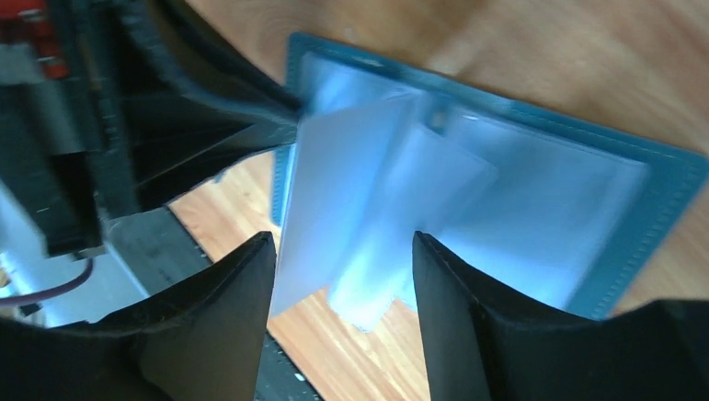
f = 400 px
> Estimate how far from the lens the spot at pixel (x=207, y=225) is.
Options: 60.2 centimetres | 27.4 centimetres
27.4 centimetres
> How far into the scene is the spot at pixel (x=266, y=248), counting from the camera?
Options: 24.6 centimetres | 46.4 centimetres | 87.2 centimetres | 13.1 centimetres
13.1 centimetres
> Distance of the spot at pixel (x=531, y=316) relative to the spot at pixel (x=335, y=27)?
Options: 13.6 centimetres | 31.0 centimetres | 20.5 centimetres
13.6 centimetres
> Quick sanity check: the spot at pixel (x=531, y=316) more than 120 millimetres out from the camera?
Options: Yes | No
No
